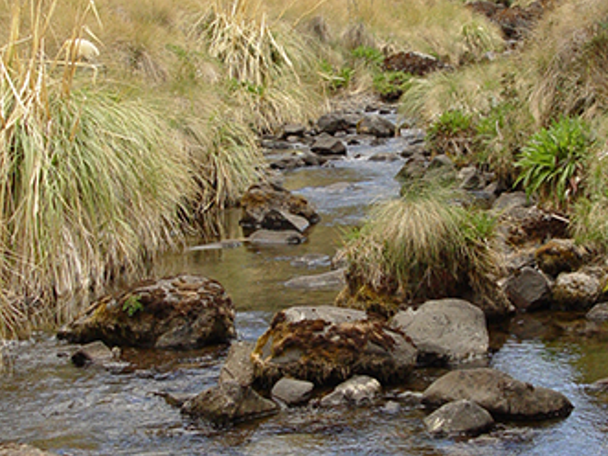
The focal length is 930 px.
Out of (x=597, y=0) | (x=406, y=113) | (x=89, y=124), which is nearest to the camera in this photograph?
(x=89, y=124)

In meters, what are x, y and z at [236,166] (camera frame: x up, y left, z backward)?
(0.65, 0.71, -9.91)

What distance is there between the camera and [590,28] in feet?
31.3

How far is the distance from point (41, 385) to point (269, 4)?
51.4 feet

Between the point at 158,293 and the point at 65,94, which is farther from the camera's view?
the point at 65,94

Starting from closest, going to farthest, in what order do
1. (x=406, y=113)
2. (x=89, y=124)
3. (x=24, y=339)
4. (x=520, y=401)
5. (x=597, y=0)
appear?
1. (x=520, y=401)
2. (x=24, y=339)
3. (x=89, y=124)
4. (x=597, y=0)
5. (x=406, y=113)

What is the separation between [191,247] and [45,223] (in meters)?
1.84

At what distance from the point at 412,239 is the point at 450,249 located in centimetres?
28

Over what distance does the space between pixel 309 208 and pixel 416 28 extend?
1250 centimetres

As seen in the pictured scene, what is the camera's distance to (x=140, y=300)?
6103 millimetres

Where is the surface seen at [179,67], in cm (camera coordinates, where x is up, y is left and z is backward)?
(215, 166, -1256)

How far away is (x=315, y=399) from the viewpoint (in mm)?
5127

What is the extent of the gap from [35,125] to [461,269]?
325cm

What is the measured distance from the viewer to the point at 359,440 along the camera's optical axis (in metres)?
4.56

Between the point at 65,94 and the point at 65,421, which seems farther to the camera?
the point at 65,94

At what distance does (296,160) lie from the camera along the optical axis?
12061 millimetres

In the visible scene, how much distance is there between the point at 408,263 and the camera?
260 inches

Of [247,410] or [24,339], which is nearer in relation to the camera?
[247,410]

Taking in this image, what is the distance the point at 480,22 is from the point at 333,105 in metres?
6.93

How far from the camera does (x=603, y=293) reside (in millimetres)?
6443

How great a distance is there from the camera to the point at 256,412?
492 cm

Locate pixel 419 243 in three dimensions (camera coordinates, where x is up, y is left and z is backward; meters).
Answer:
(-0.11, -0.81, -6.50)

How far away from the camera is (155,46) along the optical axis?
12697mm
